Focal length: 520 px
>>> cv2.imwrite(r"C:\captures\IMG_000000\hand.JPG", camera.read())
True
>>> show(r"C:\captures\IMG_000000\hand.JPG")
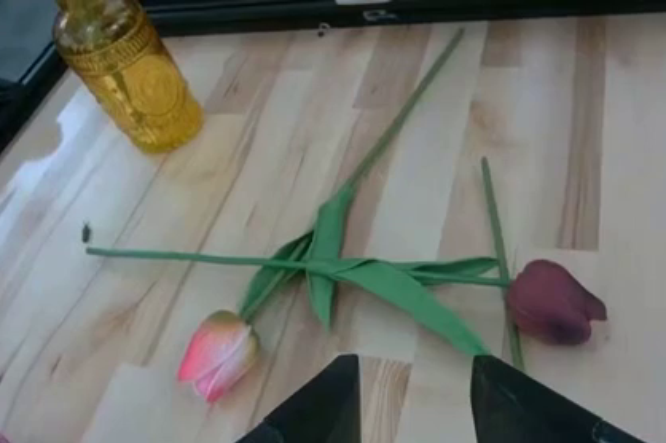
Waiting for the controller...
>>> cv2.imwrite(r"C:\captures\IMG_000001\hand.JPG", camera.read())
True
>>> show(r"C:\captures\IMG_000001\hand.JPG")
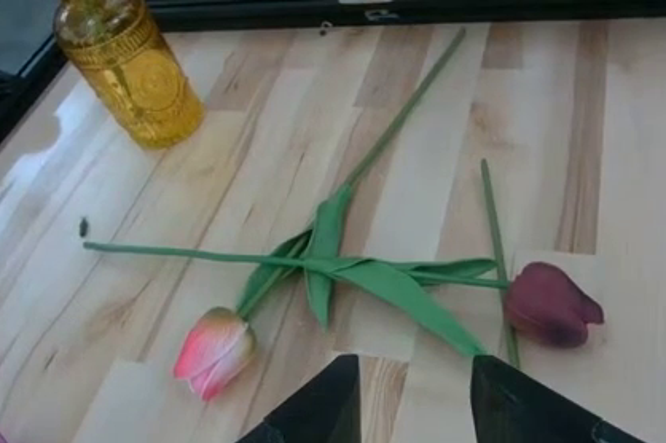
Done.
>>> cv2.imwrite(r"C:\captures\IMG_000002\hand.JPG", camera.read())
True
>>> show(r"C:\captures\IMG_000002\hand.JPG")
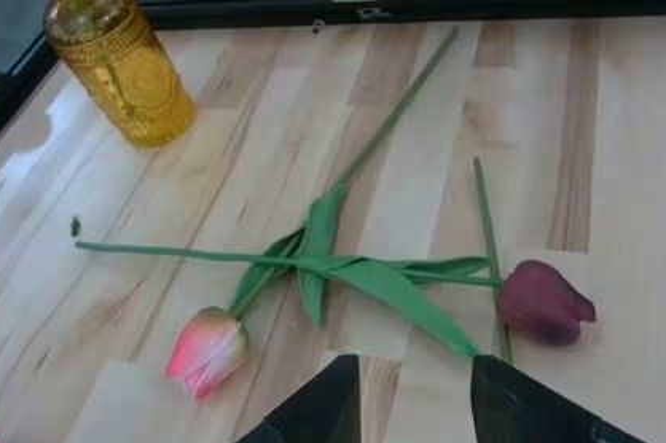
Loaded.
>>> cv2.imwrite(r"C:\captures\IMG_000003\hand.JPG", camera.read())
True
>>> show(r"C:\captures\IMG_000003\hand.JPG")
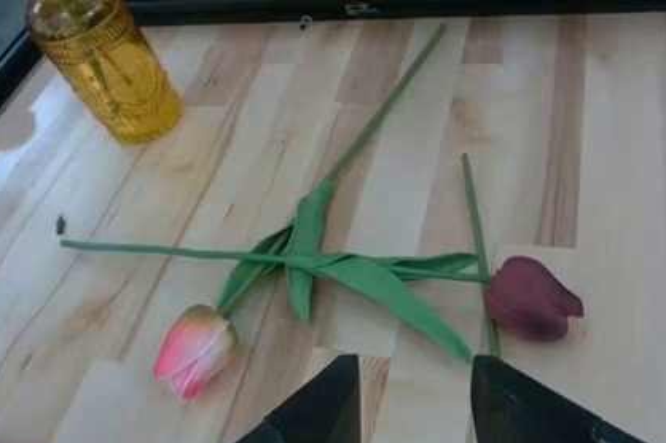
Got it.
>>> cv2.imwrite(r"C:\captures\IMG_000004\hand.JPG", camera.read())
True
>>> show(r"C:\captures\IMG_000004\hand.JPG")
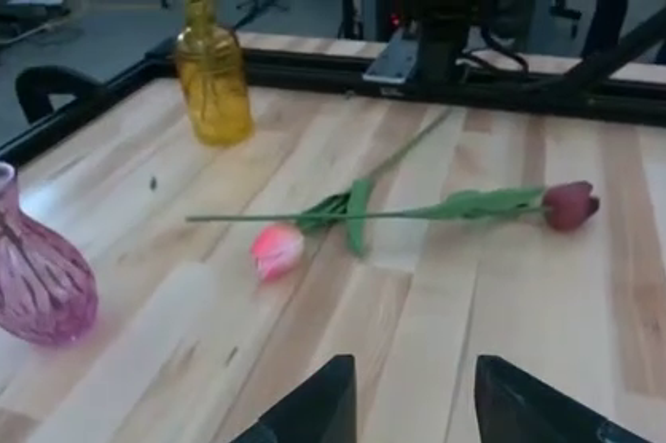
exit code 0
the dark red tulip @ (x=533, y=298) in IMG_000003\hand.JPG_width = 45mm.
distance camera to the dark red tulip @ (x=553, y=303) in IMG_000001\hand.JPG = 243mm.
